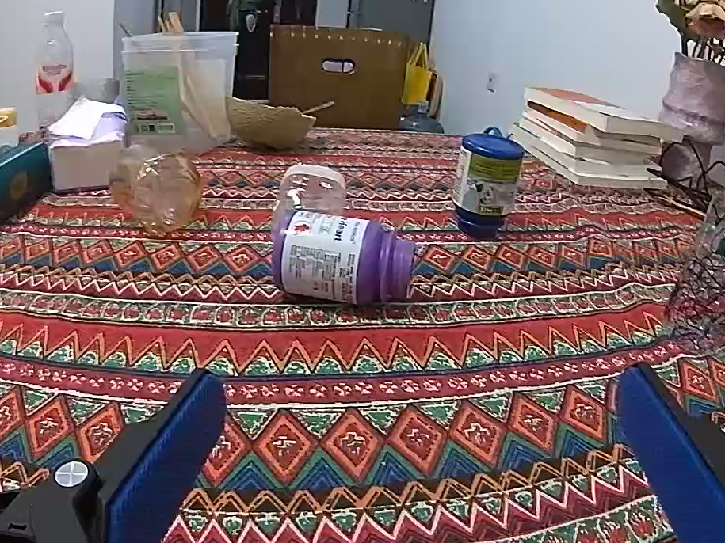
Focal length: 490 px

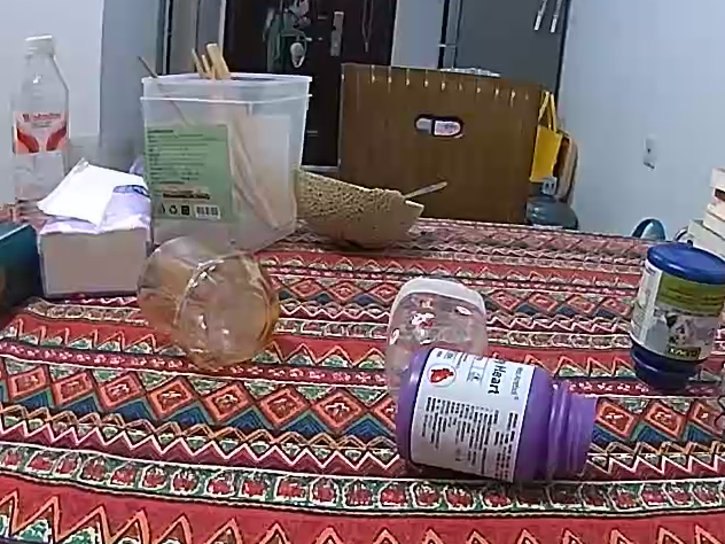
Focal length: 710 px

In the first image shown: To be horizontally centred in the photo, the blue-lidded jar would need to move left.
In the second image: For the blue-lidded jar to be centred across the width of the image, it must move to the left.
